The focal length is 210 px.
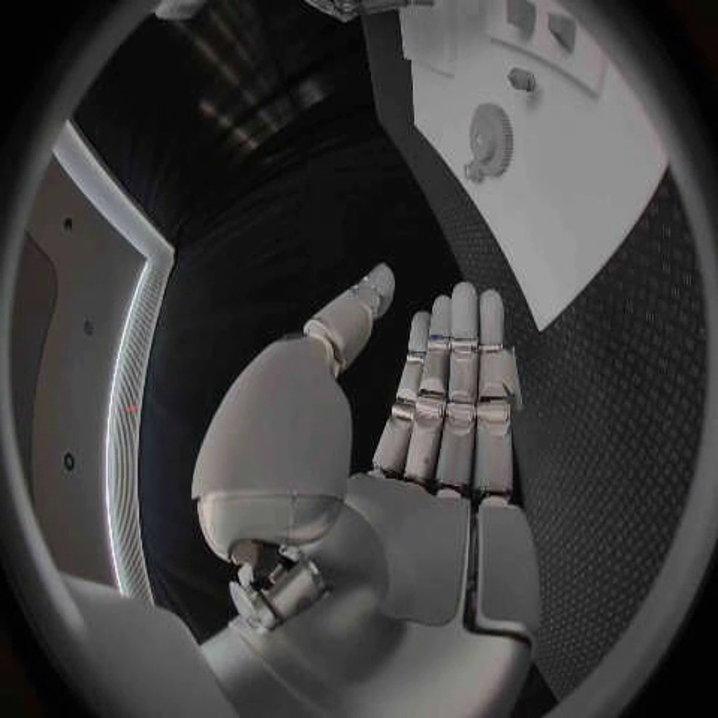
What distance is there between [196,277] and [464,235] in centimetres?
152.5

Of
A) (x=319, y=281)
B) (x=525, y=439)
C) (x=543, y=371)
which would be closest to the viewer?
(x=543, y=371)

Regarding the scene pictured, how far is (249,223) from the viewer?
1111 mm

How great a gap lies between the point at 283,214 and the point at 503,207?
4.129 feet

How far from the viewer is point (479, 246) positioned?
246 mm

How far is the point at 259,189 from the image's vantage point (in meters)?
1.204

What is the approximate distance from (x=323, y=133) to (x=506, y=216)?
1661 millimetres

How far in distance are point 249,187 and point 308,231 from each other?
82.3cm

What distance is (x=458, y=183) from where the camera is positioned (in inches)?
9.66

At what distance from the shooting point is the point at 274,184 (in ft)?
3.897

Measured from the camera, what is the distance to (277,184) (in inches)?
46.50

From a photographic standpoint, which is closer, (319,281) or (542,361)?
(542,361)

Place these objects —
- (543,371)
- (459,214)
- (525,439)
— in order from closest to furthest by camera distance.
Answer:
(543,371) → (525,439) → (459,214)

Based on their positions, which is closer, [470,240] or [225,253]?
[470,240]

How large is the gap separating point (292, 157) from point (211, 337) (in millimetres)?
1254

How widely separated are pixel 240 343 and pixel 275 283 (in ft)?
0.960

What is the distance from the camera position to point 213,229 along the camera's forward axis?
1.169 metres

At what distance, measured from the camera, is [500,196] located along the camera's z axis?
0.158m

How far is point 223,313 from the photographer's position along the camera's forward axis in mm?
924

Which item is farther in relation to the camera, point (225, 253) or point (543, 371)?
point (225, 253)

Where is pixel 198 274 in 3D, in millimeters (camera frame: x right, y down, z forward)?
(-1108, -455, 1061)

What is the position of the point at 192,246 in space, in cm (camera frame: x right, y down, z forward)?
(-133.6, -70.9, 116.6)

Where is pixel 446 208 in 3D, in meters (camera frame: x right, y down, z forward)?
(0.159, -0.224, 0.320)
